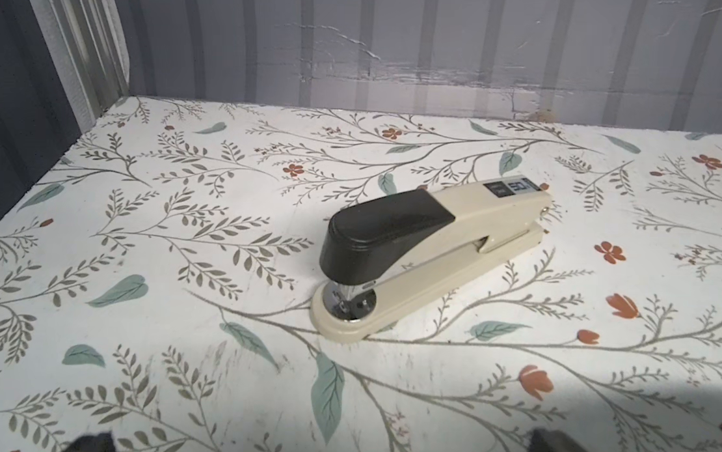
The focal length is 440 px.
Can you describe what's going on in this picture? A beige and black stapler sits alone on a white surface printed with leafy branches and small orange-red flowers. Behind it is a greyish striped wall with some scuffed, peeling patches near the bottom.
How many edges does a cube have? A cube has 12 edges.
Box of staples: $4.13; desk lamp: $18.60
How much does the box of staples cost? The box of staples costs $4.13.
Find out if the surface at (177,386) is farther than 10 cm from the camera Yes.
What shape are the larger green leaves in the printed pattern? They are oval leaves that taper to a point.
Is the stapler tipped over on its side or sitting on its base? Sitting on its base
